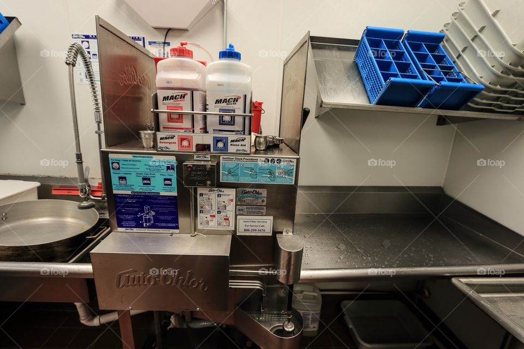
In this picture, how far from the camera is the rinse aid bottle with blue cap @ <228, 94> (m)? 0.759 meters.
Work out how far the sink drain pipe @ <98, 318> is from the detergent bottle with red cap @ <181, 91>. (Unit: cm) 100.4 centimeters.
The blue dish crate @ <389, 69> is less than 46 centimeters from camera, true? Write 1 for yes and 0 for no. 0
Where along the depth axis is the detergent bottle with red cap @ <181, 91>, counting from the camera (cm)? 75.5 centimeters.
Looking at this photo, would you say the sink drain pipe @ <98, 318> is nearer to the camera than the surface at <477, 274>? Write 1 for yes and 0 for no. 0
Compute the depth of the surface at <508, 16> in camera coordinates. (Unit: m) 1.053 meters.
